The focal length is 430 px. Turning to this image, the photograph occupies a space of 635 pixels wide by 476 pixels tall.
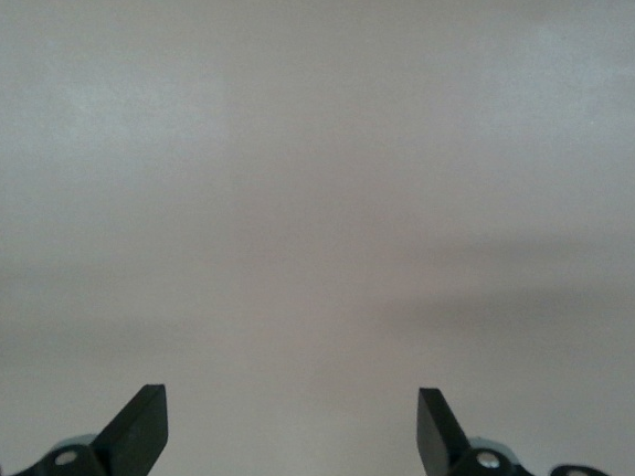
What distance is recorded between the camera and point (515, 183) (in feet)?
1.67

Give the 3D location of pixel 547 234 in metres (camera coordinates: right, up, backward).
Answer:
(0.283, 0.004, -0.518)

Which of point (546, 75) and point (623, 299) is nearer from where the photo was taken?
point (546, 75)

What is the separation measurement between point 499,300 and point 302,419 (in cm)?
30.0

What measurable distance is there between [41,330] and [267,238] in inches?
12.46

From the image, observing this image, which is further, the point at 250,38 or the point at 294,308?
the point at 294,308

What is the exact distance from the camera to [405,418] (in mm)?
562

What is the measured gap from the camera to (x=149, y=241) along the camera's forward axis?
52.5 cm

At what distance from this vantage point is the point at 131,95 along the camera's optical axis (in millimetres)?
496

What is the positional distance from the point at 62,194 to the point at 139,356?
221mm

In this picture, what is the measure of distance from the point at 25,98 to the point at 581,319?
28.63 inches

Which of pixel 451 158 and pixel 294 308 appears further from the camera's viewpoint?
pixel 294 308

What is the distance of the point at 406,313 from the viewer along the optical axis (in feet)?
1.76

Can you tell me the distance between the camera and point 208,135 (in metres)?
0.50

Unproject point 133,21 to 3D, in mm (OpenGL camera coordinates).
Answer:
(-207, 243, -482)

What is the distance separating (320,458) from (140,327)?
0.974 feet

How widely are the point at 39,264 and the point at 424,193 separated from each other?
1.582 ft

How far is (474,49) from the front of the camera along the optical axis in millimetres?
483

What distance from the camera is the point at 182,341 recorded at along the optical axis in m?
0.55

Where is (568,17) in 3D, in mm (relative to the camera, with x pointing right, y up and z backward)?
(283, 249, -475)

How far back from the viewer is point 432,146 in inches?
19.76
